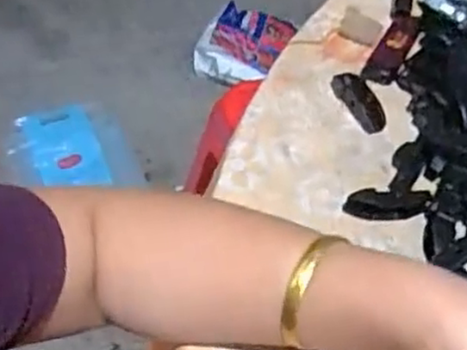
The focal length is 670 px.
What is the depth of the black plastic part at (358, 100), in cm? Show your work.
Edges: (335, 75), (382, 131)
Real size ≈ 5.0 cm
Size in the image = sqrt((382 - 335)^2 + (131 - 75)^2) = 73 px
Distance = focal length * real size / size in the image = 670 * 5.0 / 73 = 45.9 cm
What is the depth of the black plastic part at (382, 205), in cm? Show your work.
Edges: (343, 203), (428, 206)
Real size ≈ 5.1 cm
Size in the image = sqrt((428 - 343)^2 + (206 - 203)^2) = 85 px
Distance = focal length * real size / size in the image = 670 * 5.1 / 85 = 40.2 cm
